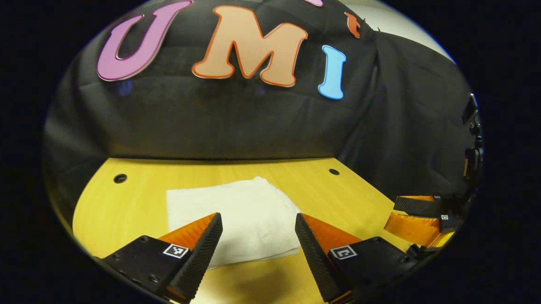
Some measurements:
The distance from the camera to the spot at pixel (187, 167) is forty-three centimetres.
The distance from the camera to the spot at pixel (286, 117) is forty-four centimetres.
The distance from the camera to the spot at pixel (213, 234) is eleven centimetres.
